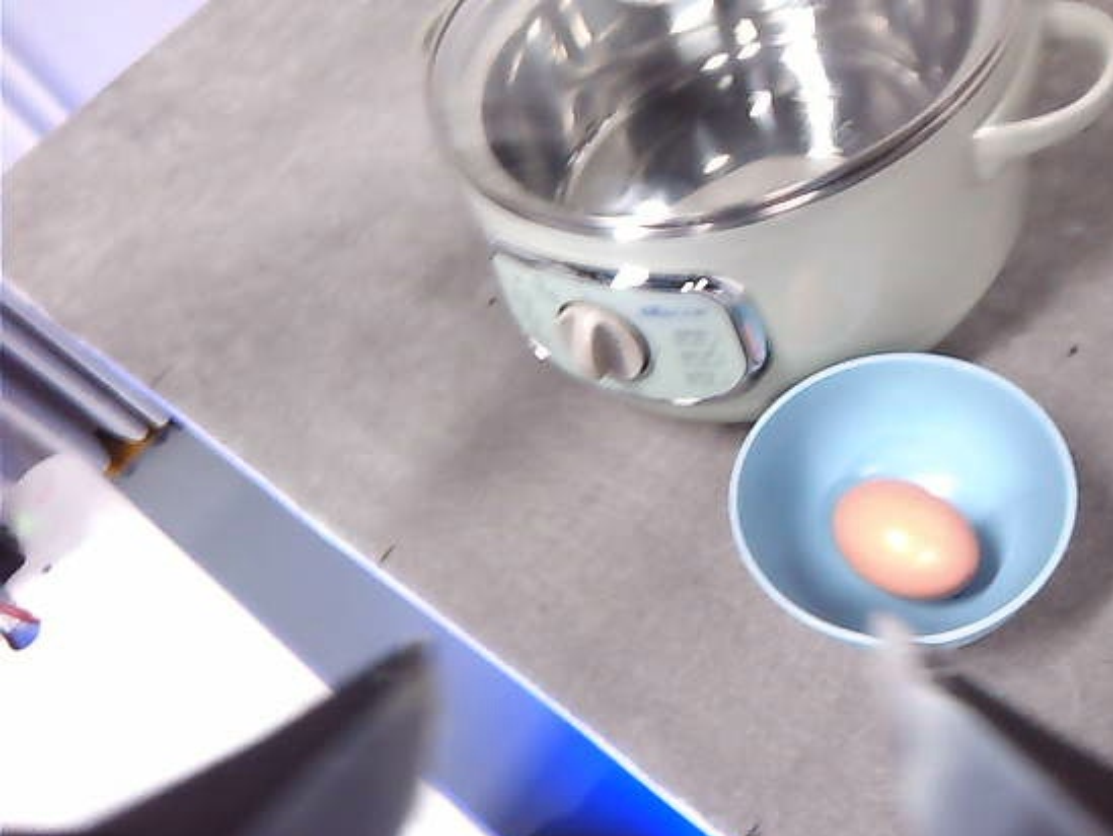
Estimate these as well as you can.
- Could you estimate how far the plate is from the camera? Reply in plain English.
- 36.1 cm.
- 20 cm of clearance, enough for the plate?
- yes
